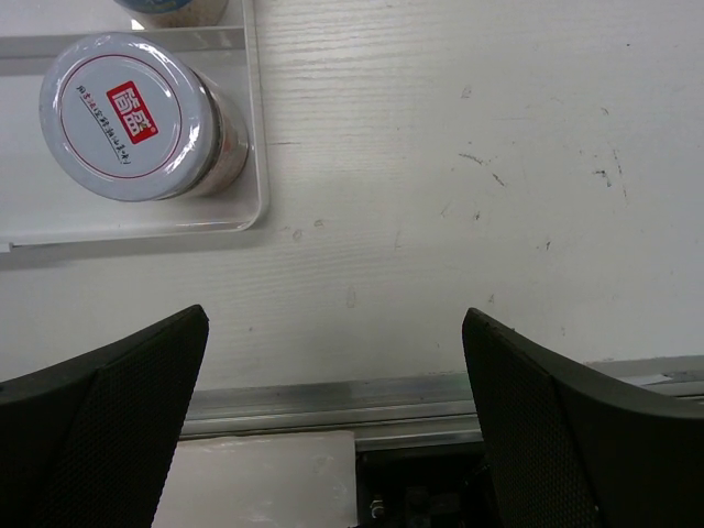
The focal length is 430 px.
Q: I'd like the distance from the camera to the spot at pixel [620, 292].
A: Roughly 0.287 m from the viewpoint.
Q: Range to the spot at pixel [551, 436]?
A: 0.083 m, roughly.
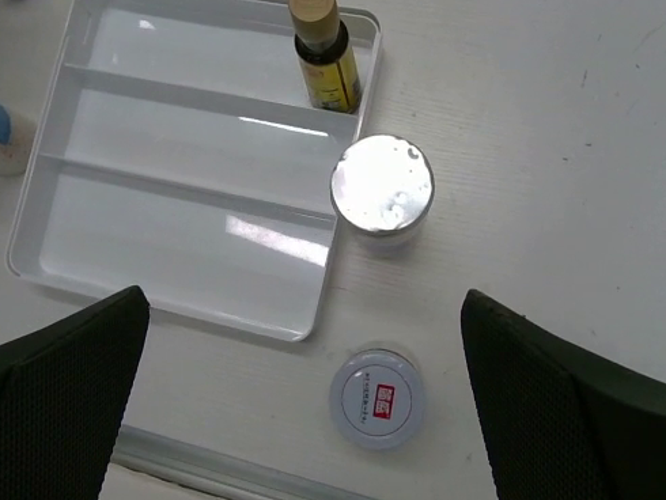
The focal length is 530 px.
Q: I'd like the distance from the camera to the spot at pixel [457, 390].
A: Roughly 0.423 m from the viewpoint.
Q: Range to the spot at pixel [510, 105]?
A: 0.440 m, roughly.
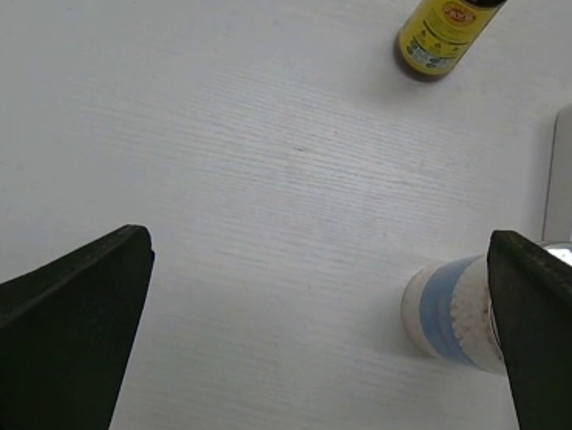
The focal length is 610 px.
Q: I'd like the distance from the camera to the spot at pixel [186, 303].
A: Roughly 0.365 m from the viewpoint.
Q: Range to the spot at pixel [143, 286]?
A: 0.154 m, roughly.
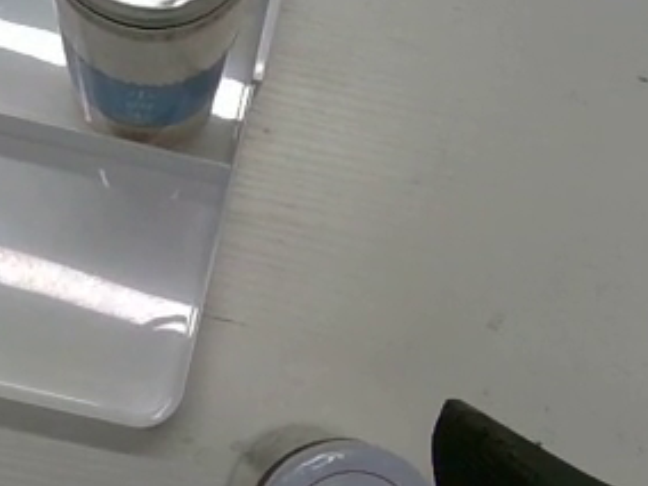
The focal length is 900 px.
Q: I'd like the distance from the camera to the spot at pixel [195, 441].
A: Roughly 0.356 m from the viewpoint.
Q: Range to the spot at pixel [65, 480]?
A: 0.344 m, roughly.
